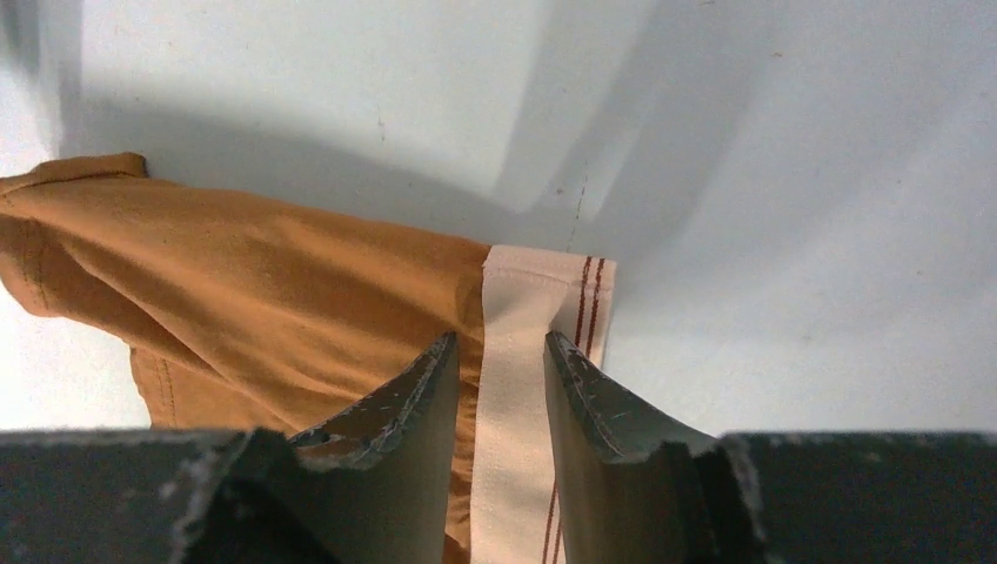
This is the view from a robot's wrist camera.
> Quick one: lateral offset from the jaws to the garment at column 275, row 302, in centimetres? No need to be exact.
About 7 centimetres to the left.
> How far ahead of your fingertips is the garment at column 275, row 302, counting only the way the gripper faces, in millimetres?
14 millimetres.
